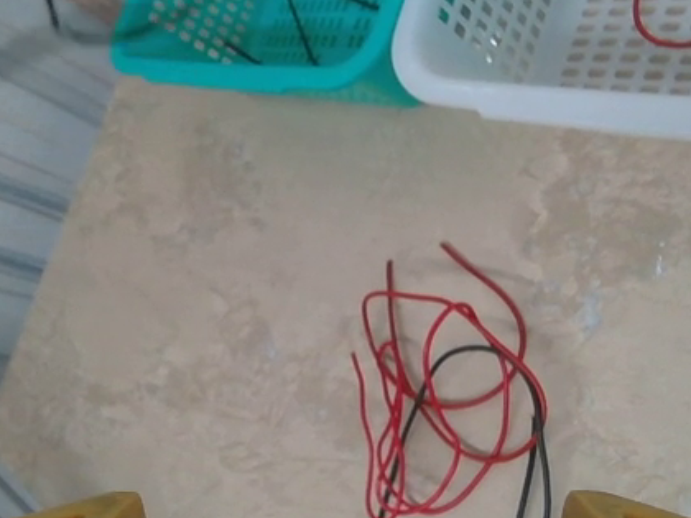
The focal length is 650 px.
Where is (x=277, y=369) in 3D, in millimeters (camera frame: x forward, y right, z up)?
(458, -48, -78)

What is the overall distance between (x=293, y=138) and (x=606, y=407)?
304 millimetres

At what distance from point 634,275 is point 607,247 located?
21 mm

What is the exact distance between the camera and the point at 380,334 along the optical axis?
41.7 cm

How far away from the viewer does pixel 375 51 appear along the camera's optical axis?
1.119ft

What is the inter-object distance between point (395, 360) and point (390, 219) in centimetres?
9.7

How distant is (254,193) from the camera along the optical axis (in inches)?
20.50

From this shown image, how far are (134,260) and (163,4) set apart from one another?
21.9 centimetres

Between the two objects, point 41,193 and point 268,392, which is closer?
point 268,392

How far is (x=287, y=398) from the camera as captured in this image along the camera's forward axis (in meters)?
0.445

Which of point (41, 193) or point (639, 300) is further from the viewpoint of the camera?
point (41, 193)

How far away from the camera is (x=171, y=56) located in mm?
519

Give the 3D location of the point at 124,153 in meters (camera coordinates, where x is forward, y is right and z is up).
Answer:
(0.641, -0.217, 0.103)

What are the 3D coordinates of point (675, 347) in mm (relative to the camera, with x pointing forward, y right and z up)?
(317, 164, -44)

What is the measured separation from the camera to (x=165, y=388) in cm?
51.8

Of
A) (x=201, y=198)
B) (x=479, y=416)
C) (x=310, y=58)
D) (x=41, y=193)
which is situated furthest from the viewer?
(x=41, y=193)

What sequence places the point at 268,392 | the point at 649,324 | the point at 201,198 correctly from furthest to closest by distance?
the point at 201,198, the point at 268,392, the point at 649,324

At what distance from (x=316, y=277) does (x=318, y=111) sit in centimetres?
13.3

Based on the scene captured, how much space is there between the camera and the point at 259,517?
43.2 cm

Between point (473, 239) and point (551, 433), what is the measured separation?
0.124m

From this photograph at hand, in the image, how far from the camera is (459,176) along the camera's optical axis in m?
0.415

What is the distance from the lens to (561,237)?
0.366 meters
